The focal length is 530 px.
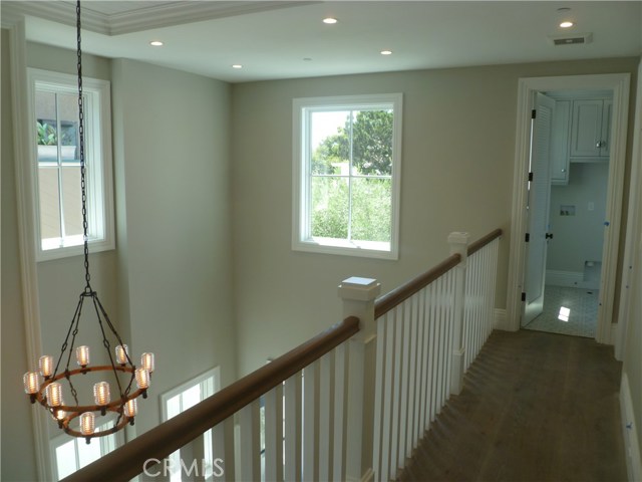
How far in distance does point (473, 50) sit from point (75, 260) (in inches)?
159

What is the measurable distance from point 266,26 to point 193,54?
1293 millimetres

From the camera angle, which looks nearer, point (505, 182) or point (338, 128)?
point (505, 182)

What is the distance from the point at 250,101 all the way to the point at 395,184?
6.93 ft

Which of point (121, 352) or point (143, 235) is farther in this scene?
point (143, 235)

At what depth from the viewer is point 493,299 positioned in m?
4.96

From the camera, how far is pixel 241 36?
164 inches

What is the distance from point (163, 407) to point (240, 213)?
246cm

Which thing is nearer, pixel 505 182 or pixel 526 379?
pixel 526 379

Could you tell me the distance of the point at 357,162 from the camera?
6141 millimetres

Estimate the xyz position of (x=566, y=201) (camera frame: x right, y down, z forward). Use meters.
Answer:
(3.35, -0.54, 7.26)

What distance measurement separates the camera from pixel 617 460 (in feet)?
9.32

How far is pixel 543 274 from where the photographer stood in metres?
5.75

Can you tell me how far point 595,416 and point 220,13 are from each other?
142 inches

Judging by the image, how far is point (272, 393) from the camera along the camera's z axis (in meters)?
1.51

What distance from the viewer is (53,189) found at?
4809 millimetres

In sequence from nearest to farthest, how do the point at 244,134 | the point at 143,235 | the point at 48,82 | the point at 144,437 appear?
the point at 144,437 → the point at 48,82 → the point at 143,235 → the point at 244,134

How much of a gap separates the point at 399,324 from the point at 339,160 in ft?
12.8

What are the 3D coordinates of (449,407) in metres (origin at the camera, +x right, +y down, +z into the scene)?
(0.83, 1.07, 3.44)

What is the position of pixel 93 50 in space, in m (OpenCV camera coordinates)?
(-2.02, -1.69, 4.73)

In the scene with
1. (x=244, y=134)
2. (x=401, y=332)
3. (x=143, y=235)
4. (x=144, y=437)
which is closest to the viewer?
(x=144, y=437)

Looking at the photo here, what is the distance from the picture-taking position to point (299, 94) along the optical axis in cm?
618

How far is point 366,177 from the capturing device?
6090mm
